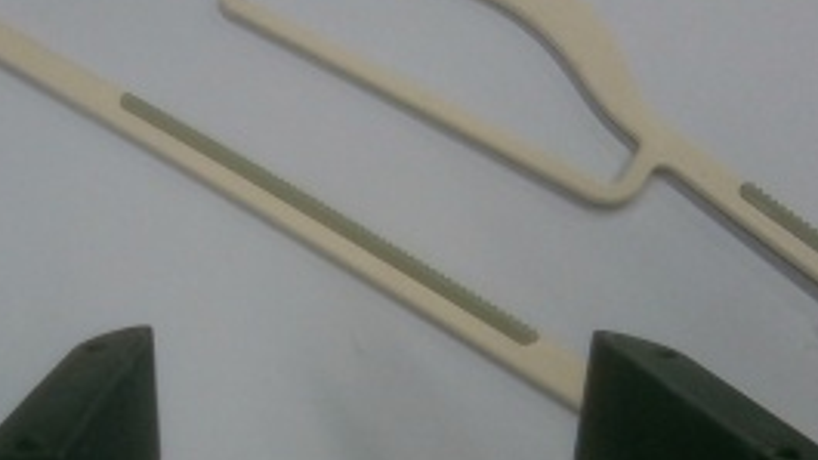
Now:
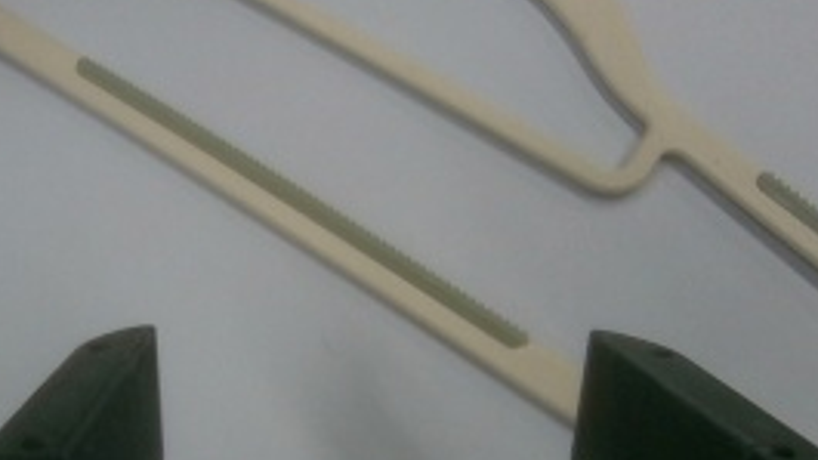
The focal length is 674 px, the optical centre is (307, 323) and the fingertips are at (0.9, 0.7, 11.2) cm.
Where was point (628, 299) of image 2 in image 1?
[627, 300]
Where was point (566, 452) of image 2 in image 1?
[569, 451]
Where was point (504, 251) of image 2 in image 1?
[513, 258]
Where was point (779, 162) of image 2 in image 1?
[760, 174]
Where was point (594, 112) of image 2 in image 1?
[590, 132]
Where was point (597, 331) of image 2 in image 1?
[600, 332]
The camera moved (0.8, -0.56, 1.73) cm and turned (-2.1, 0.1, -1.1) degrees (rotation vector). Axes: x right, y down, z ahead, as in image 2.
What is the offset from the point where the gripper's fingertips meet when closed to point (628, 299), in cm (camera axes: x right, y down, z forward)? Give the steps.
In image 1: (627, 300)
Lens distortion: small
Without the rotation = (627, 300) rotated by (2.1, -0.1, 1.1) degrees = (627, 281)
Disparity in y = 281 − 299 = -18 px
Pixels from centre = 281 − 323 = -42 px
Depth = (focal length × move down − pixels from centre × move ahead) / disparity = (674 × (-0.56) − (-42) × 1.73) / (-18) = (-377.44 − (-72.66)) / (-18) = -304.78 / (-18) = 16.9 cm
Right of the camera = (x − centre x) × depth / focal length = (628 − 307) × 16.9 / 674 = 8.0 cm
Down from the camera = (y − centre y) × depth / focal length = (299 − 323) × 16.9 / 674 = -0.6 cm
Offset = (right, down, depth) − fingertips = (8.0, -0.6, 16.9) − (0.9, 0.7, 11.2) = (7.1, -1.3, 5.7) cm
Would the fingertips close on that exact spot? no
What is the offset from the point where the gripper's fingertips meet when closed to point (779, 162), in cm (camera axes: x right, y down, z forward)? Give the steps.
In image 1: (760, 174)
Lens distortion: small
Without the rotation = (760, 174) rotated by (2.1, -0.1, 1.1) degrees = (765, 157)
Disparity in x = 765 − 779 = -14 px
Pixels from centre = 765 − 307 = 458 px
Depth = (focal length × move right − pixels from centre × move ahead) / disparity = (674 × 0.8 − 458 × 1.73) / (-14) = (539.2 − 792.34) / (-14) = -253.14 / (-14) = 18.1 cm
Right of the camera = (x − centre x) × depth / focal length = (779 − 307) × 18.1 / 674 = 12.7 cm
Down from the camera = (y − centre y) × depth / focal length = (162 − 323) × 18.1 / 674 = -4.3 cm
Offset = (right, down, depth) − fingertips = (12.7, -4.3, 18.1) − (0.9, 0.7, 11.2) = (11.8, -5.0, 6.9) cm
Would the fingertips close on that exact spot? no
